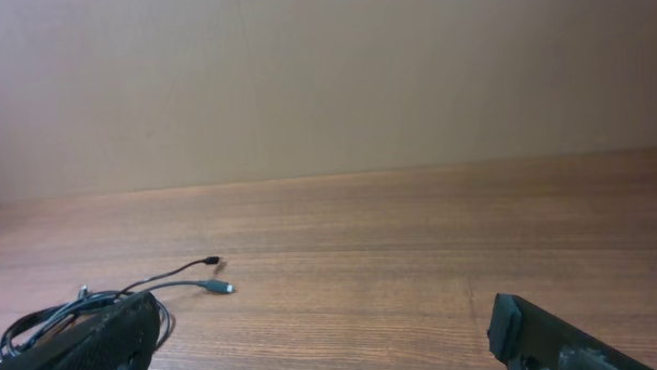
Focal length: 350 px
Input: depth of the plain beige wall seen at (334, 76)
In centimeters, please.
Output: Close to 56.5 centimeters.
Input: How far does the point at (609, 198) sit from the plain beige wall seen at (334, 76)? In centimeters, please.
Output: Approximately 41.7 centimeters.
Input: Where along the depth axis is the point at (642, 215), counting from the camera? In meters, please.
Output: It's roughly 0.398 meters from the lens.
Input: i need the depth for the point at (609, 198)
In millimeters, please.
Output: It's about 439 millimeters away.
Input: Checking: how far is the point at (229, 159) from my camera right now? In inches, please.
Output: Estimated at 26.3 inches.
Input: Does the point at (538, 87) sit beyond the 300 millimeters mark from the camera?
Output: Yes
